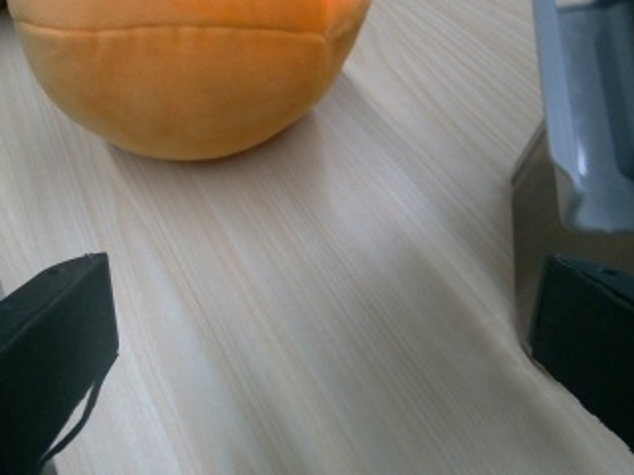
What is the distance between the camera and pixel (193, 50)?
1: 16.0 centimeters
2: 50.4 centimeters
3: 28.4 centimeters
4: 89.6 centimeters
1
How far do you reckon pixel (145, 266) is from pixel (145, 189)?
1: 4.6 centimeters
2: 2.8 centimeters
1
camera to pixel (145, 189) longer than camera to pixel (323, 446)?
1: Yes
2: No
1
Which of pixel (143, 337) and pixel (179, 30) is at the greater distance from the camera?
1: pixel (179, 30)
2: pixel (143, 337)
2
